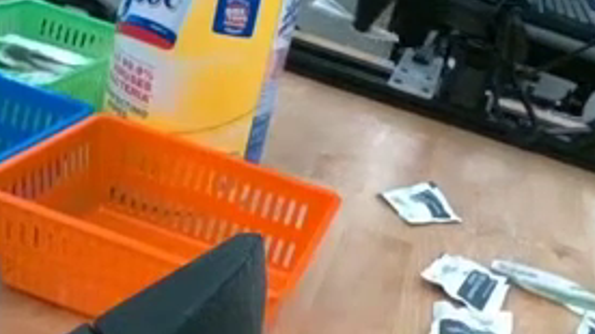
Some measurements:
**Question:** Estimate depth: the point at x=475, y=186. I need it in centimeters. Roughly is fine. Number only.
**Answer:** 60

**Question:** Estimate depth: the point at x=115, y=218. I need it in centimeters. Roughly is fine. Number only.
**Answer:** 42

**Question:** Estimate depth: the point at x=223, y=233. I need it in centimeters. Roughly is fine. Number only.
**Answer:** 42

